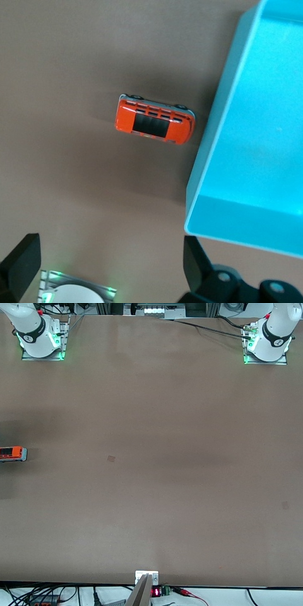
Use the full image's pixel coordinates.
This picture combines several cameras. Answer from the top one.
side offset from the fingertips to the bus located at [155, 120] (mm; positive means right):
+48
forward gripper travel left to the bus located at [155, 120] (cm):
18.9
